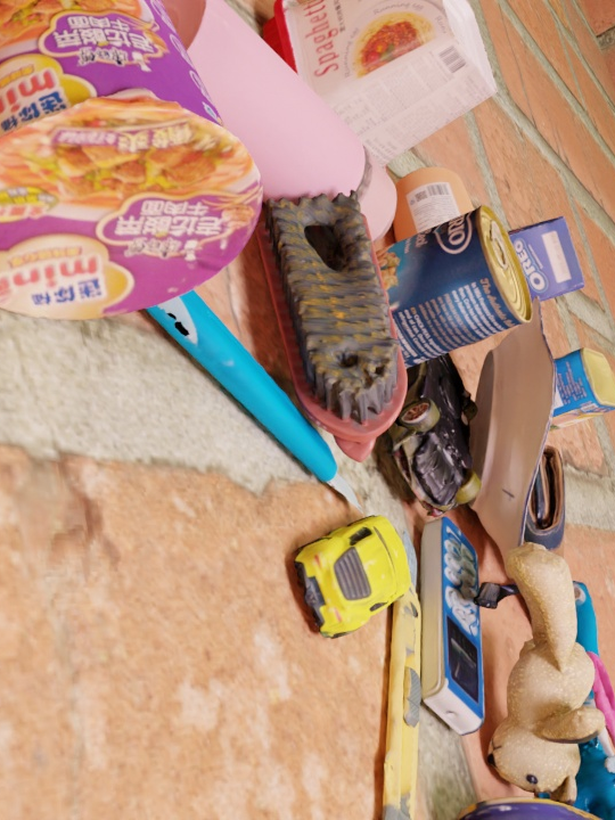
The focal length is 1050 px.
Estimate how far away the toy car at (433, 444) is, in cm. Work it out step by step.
Edges: (409, 368), (468, 503)
Physical span across the view ~ 9.6 cm
Apparent span = sqrt((468 - 409)**2 + (503 - 368)**2) = 147 px
Distance = focal length * physical span / apparent span = 1050 * 9.6 / 147 = 68.6 cm
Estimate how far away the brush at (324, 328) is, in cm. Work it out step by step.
Edges: (300, 197), (365, 458)
Physical span across the view ~ 14.4 cm
Apparent span = sqrt((365 - 300)**2 + (458 - 197)**2) = 269 px
Distance = focal length * physical span / apparent span = 1050 * 14.4 / 269 = 56.2 cm
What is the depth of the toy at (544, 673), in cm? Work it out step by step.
Edges: (556, 553), (534, 794)
Physical span across the view ~ 14.3 cm
Apparent span = sqrt((556 - 534)**2 + (794 - 553)**2) = 242 px
Distance = focal length * physical span / apparent span = 1050 * 14.3 / 242 = 62.0 cm
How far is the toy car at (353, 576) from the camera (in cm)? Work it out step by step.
Edges: (303, 597), (406, 549)
Physical span across the view ~ 5.8 cm
Apparent span = sqrt((406 - 303)**2 + (597 - 549)**2) = 114 px
Distance = focal length * physical span / apparent span = 1050 * 5.8 / 114 = 53.4 cm
